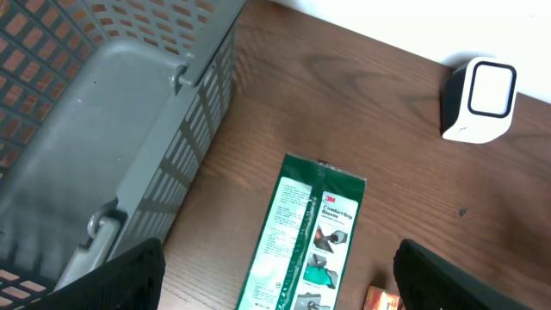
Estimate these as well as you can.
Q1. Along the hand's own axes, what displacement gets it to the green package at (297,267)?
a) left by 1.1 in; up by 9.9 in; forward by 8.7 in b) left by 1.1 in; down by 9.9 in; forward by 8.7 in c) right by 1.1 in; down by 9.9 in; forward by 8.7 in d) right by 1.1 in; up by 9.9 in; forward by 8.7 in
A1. c

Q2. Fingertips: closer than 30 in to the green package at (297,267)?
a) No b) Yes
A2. b

